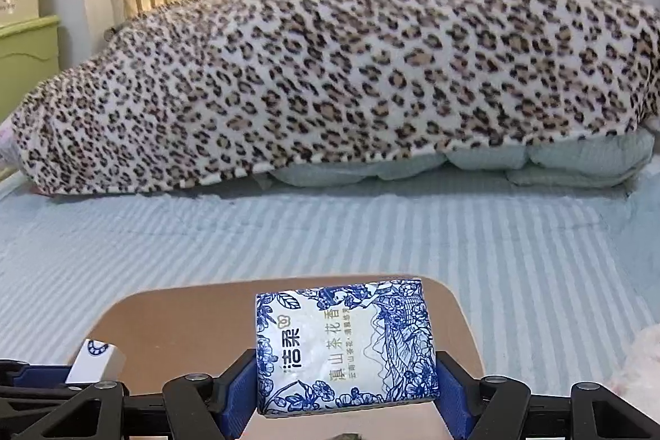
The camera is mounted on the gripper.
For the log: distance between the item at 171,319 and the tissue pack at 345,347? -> 27.4 centimeters
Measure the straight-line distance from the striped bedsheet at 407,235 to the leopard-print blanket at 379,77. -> 23.0 centimeters
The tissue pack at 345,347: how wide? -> 5.5 centimeters
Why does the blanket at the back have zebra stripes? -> It doesn't; the blanket at the back has a leopard-spot print.
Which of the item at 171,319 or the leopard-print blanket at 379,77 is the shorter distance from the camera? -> the item at 171,319
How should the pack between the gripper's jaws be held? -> Gently by its sides, without crushing it.
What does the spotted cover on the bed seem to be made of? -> It seems to be made of a soft, plush fabric.
